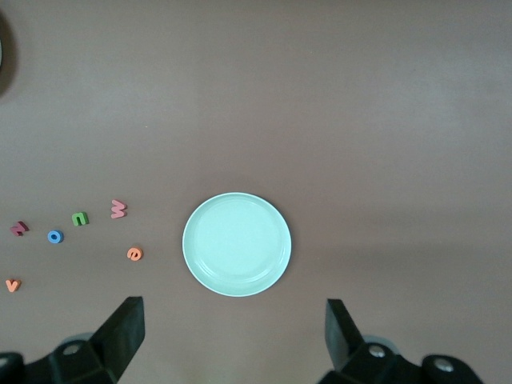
(1) For alignment with the blue plate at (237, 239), what lateral step should the arm take?
Solution: left by 2.4 cm
(2) Camera-to-blue plate range?
Solution: 58.2 cm
